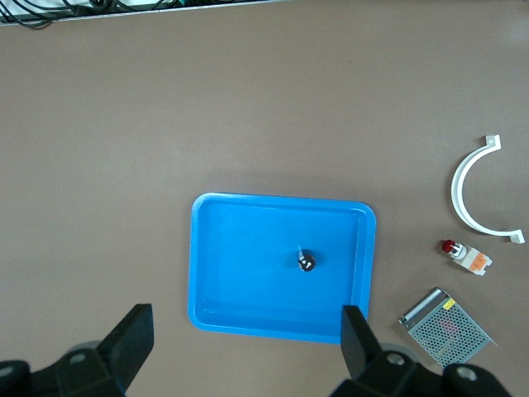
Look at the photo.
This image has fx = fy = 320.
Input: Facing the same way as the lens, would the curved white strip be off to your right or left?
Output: Right.
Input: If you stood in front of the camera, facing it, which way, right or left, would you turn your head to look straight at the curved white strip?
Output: Left.
